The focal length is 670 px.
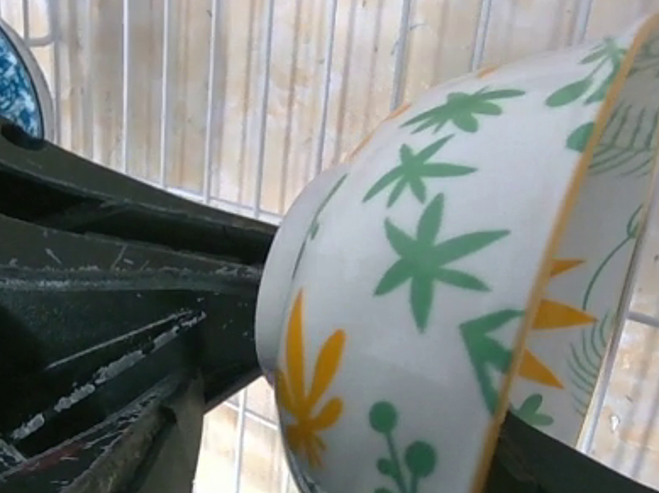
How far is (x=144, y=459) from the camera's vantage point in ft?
0.332

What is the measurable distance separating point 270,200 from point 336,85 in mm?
62

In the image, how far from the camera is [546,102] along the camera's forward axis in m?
0.094

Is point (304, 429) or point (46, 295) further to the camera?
point (46, 295)

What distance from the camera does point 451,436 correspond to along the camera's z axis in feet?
0.276

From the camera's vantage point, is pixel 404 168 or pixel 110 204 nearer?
pixel 404 168

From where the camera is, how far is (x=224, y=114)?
12.30 inches

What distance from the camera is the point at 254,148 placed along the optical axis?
0.304 meters

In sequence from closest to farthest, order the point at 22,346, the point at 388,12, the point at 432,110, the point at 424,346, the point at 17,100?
1. the point at 424,346
2. the point at 432,110
3. the point at 22,346
4. the point at 388,12
5. the point at 17,100

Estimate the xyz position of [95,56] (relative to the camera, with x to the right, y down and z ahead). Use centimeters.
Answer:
(-12.6, -10.2, 36.5)

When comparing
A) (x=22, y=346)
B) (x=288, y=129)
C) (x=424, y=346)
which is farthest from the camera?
(x=288, y=129)

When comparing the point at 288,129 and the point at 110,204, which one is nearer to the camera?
the point at 110,204

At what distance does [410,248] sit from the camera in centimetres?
9.4

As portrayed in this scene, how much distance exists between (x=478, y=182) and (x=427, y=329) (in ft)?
0.071

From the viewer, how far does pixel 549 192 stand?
84 millimetres

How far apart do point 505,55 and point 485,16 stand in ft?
0.049

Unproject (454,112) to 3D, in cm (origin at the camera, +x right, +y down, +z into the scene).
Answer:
(2.0, -2.1, 10.5)

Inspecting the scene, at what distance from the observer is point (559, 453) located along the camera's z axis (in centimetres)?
9.3

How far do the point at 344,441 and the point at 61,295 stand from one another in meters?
0.067

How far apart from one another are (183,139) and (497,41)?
16.7cm

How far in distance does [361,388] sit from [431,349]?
0.013 metres

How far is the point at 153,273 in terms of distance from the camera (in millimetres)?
128

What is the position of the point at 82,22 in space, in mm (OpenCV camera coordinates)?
(-134, -121, 367)
